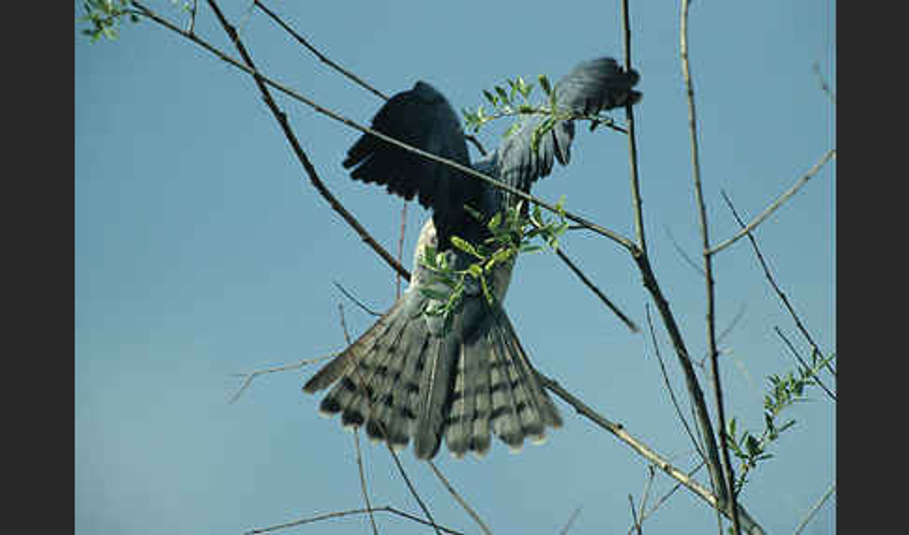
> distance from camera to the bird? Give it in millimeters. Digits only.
802
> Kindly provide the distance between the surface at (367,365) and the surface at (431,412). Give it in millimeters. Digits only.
60
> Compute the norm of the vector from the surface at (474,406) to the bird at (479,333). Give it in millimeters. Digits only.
52
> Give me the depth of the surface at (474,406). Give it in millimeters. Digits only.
802
